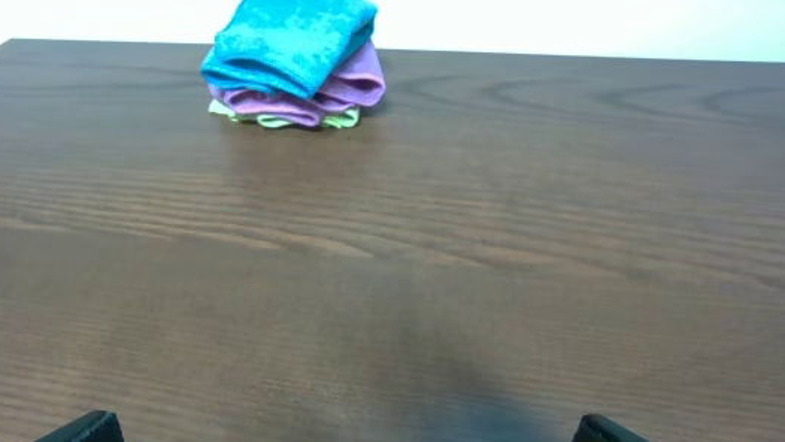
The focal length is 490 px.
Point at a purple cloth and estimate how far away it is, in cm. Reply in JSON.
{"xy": [354, 87], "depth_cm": 42.6}
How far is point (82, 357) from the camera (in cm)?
27.2
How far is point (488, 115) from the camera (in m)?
0.45
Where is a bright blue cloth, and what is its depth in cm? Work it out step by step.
Position in the image: (287, 39)
Edges: (212, 47), (358, 47)
Apparent span = 358 - 212 = 146 px
Real span ≈ 12.3 cm
Distance from the camera = focal length × real span / apparent span = 490 × 12.3 / 146 = 41.3 cm
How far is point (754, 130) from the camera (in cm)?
41.8
